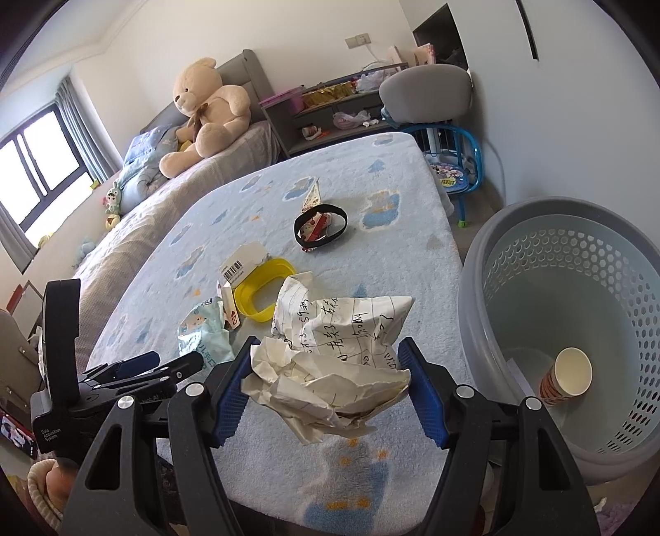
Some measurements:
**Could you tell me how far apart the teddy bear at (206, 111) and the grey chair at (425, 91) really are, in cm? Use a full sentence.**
Going straight from the teddy bear at (206, 111) to the grey chair at (425, 91) covers 142 centimetres.

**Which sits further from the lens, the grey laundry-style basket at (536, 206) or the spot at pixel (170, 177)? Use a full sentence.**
Looking at the spot at pixel (170, 177) and the grey laundry-style basket at (536, 206), the one further back is the spot at pixel (170, 177).

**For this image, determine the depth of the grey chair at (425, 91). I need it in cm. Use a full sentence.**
From the lens, the grey chair at (425, 91) is about 66 centimetres away.

